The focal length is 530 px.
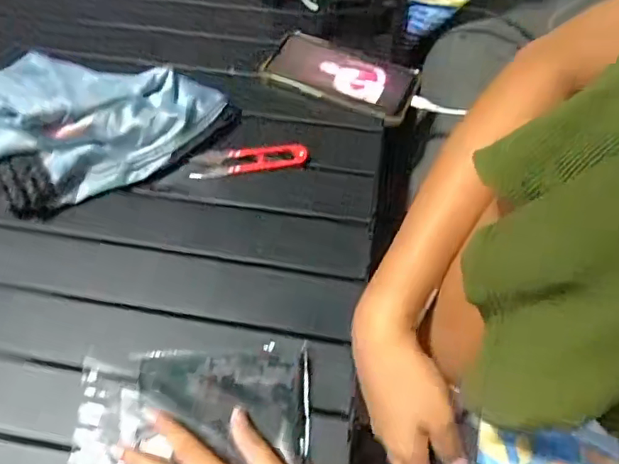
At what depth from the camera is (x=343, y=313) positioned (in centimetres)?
45.1

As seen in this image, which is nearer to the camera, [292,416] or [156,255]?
[292,416]

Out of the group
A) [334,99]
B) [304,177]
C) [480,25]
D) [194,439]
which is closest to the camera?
[194,439]

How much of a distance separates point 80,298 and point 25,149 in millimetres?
155

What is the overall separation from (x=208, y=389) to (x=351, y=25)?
52.2 centimetres

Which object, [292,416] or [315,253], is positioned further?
[315,253]

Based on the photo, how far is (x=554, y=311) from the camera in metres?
0.258

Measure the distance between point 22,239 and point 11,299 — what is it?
60mm

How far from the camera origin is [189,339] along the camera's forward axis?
1.419ft

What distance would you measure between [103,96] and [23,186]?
11.3cm

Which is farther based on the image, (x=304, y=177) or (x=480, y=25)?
(x=480, y=25)

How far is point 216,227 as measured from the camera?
1.617 feet

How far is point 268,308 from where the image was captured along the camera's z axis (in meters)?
0.453

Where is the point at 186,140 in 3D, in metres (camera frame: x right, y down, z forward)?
(-0.121, -0.090, 0.515)

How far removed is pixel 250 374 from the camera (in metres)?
0.403

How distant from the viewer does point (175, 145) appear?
510 millimetres

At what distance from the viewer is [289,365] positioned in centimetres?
40.8

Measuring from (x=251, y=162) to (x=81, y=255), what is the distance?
0.184m

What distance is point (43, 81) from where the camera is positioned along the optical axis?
498mm

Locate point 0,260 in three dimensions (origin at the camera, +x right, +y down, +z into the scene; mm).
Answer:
(-279, 26, 465)

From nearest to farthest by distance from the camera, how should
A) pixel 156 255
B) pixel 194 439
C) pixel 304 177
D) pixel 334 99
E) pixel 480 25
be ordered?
pixel 194 439 → pixel 156 255 → pixel 304 177 → pixel 334 99 → pixel 480 25

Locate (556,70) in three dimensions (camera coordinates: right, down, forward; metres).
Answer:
(0.157, -0.102, 0.343)

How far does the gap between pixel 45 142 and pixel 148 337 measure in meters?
0.214
